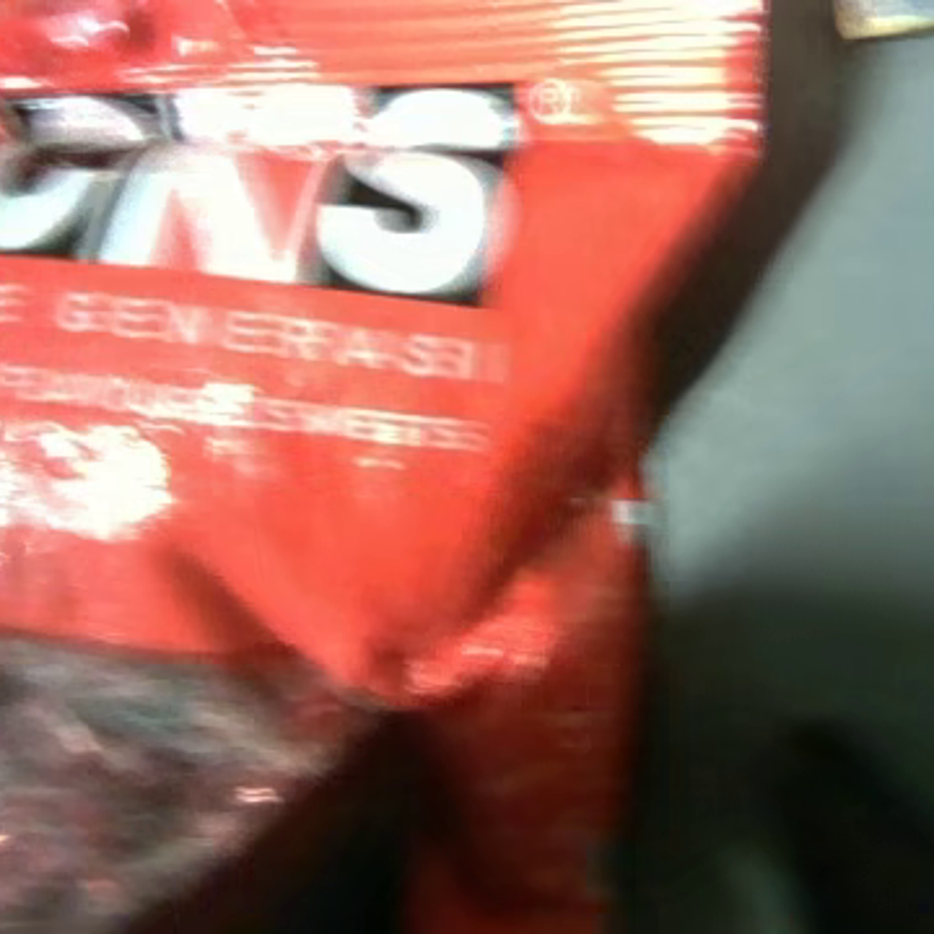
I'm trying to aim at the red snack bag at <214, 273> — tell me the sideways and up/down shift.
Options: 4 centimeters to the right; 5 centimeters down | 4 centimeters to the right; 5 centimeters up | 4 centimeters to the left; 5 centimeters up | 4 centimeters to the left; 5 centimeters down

4 centimeters to the left; 5 centimeters up

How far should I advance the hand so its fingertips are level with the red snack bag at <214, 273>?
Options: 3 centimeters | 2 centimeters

2 centimeters

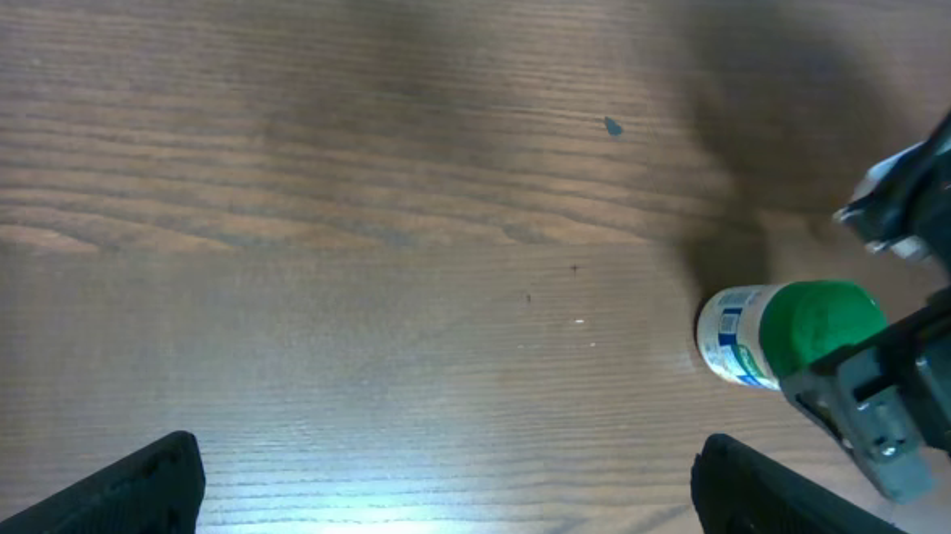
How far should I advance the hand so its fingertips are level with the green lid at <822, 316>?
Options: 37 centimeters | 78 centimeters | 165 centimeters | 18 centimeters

18 centimeters

